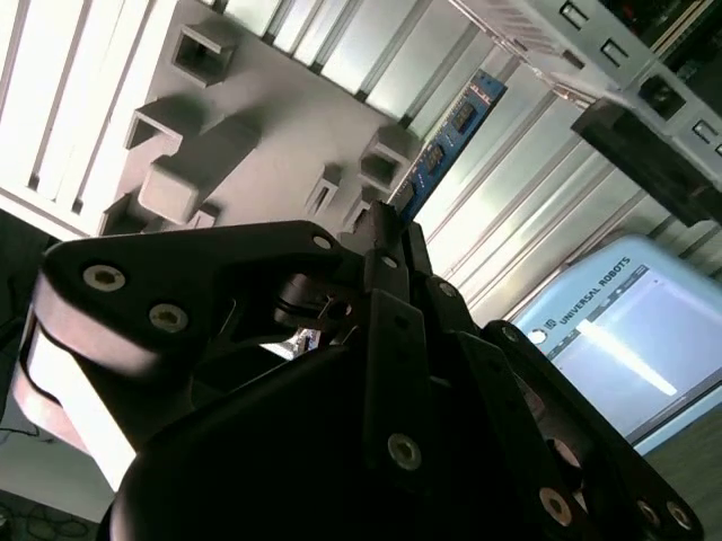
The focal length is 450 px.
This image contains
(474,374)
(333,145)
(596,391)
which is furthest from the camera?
(596,391)

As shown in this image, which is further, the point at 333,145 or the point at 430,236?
the point at 430,236

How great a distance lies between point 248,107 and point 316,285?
0.28 m

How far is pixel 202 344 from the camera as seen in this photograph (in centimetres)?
7.4

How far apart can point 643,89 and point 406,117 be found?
0.20 meters

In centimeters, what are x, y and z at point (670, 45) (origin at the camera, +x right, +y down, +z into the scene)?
(21.1, -15.0, 30.0)

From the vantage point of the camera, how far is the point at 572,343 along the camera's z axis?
1.368 feet

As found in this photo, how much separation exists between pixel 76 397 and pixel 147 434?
0.02 m

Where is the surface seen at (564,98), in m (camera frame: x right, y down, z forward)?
(0.155, -0.127, 0.335)

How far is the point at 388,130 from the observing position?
342 mm

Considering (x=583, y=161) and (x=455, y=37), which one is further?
(x=583, y=161)

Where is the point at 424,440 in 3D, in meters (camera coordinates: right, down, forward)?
(0.010, 0.028, 0.071)

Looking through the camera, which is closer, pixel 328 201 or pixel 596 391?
pixel 328 201

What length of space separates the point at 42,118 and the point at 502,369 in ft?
1.38

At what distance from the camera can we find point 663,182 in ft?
0.73

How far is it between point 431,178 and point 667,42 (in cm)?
25.2

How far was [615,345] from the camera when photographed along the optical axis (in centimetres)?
42.1

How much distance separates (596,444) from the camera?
0.10 metres

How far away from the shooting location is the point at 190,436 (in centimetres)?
6.1

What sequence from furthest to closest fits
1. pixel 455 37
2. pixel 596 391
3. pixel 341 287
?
pixel 596 391 → pixel 455 37 → pixel 341 287

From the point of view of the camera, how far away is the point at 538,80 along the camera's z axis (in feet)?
1.08

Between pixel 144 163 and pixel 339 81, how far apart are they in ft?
0.58

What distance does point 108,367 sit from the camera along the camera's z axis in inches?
2.80
